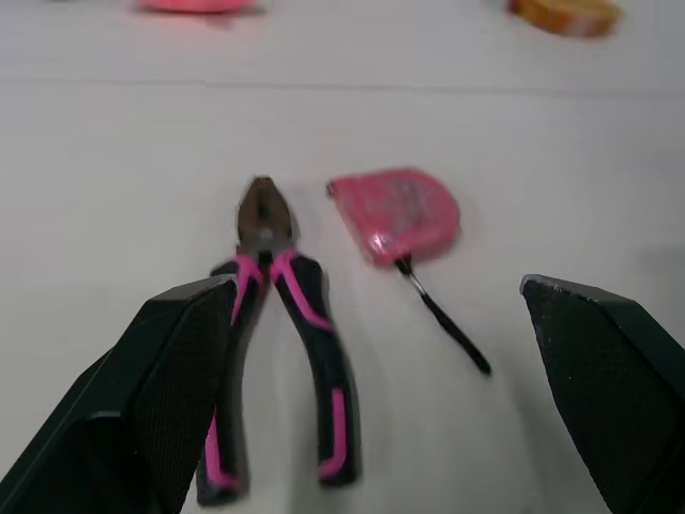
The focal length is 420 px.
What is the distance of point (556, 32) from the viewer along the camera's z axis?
1.438ft

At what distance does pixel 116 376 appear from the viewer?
2.38 inches

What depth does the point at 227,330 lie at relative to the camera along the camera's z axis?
9.6cm

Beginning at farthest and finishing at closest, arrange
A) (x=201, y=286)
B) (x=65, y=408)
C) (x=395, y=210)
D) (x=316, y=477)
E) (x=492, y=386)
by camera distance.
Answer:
(x=395, y=210) > (x=492, y=386) > (x=316, y=477) > (x=201, y=286) > (x=65, y=408)

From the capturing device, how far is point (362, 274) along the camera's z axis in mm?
200

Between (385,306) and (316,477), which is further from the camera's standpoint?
(385,306)

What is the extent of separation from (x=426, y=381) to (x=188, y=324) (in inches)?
4.59

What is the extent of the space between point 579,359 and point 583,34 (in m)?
0.489

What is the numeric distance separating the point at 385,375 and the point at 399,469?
3.5 cm

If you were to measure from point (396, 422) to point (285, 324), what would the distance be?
5.9 cm

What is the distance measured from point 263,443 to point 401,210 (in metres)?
0.124

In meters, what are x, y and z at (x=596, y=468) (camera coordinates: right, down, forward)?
(0.045, 0.038, 0.073)

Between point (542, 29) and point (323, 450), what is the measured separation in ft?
1.576

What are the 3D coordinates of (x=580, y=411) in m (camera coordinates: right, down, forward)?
(0.045, 0.030, 0.079)

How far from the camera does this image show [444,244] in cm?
21.6

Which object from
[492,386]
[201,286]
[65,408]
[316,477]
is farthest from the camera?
[492,386]

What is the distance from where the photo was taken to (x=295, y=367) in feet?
0.537

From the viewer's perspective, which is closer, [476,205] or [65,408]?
[65,408]

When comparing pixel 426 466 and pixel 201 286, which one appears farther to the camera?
pixel 426 466

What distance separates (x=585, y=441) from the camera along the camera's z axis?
0.076 m

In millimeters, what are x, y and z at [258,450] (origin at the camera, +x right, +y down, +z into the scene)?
(-29, 68, 143)

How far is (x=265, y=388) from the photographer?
0.157 m

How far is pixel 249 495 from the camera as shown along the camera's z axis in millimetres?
134
